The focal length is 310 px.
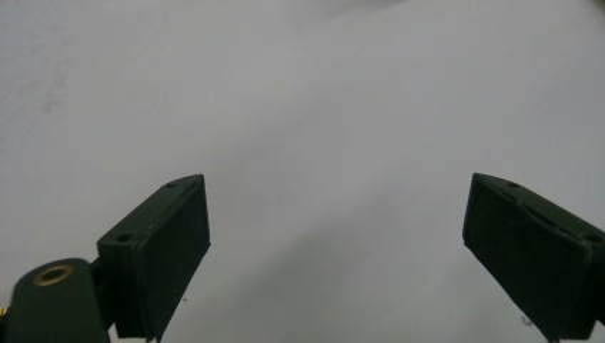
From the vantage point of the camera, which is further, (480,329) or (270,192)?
(270,192)

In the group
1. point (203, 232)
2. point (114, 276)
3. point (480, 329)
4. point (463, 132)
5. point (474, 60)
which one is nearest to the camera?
point (114, 276)

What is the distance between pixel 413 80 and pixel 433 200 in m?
0.08

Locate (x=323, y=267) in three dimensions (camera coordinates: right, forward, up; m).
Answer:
(0.009, 0.139, -0.043)

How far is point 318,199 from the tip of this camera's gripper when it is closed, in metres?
0.04

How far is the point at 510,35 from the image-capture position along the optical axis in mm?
213

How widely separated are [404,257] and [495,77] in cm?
13.4

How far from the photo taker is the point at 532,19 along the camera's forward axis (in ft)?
0.72

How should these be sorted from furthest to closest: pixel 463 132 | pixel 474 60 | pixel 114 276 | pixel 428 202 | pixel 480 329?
pixel 474 60
pixel 463 132
pixel 428 202
pixel 480 329
pixel 114 276

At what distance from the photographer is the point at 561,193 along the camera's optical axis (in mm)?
150

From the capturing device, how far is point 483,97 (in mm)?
185

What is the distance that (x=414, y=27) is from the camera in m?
0.22

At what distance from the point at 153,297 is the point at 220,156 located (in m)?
0.11

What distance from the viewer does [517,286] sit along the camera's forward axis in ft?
0.25

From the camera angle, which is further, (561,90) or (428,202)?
(561,90)

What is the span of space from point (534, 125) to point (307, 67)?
0.14 m

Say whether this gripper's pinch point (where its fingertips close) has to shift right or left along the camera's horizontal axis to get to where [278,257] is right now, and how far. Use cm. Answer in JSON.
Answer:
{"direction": "left", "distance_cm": 2.0}

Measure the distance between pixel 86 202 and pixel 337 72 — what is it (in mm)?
165

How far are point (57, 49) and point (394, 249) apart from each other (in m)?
0.28

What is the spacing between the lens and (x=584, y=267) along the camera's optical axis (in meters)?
0.06

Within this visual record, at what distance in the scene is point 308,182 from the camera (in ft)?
0.53

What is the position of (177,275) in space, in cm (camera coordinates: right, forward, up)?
(-3.1, 7.7, -2.6)

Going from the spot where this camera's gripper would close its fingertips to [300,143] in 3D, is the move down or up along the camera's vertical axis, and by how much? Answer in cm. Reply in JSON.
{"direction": "up", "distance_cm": 2.3}

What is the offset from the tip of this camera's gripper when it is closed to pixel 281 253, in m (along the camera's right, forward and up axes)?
(-0.019, 0.030, -0.030)

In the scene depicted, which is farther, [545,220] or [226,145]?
[226,145]

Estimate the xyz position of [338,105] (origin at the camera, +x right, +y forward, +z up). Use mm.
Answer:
(22, 189, 40)

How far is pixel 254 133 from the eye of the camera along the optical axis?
0.593ft
